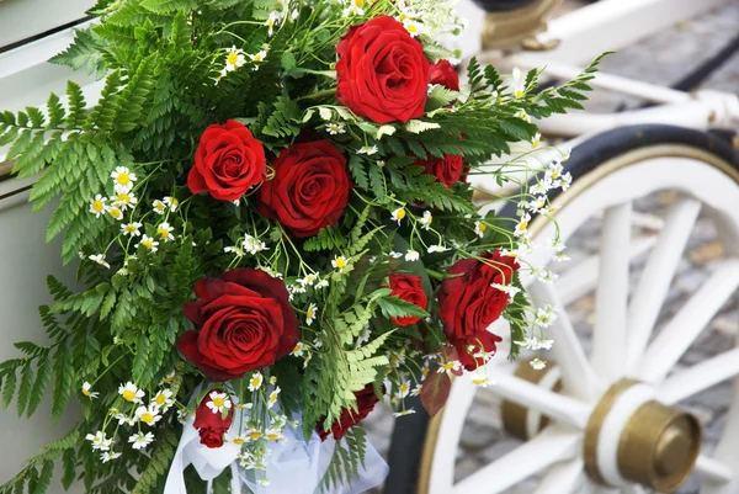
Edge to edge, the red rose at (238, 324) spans 0.08 metres.
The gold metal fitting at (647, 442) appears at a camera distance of 1.69 metres.
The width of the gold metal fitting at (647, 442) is 0.12 metres.
